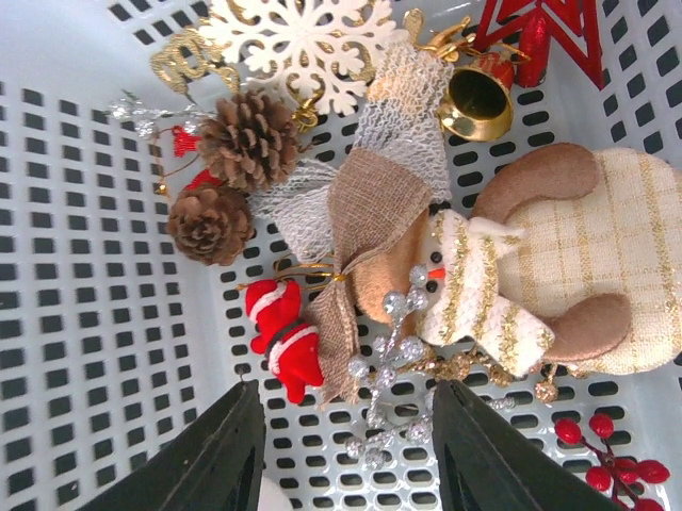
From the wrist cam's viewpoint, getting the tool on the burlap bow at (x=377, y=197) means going up.
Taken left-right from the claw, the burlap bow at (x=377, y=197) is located 12 millimetres to the right.
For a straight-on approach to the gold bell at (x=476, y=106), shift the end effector 53 millimetres to the right and 53 millimetres up.
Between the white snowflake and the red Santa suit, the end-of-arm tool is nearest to the red Santa suit.
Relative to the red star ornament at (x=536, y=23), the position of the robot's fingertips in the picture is lower.
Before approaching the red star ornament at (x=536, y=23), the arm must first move 70 millimetres to the right and 83 millimetres up.
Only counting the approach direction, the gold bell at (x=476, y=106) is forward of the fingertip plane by 110 millimetres.
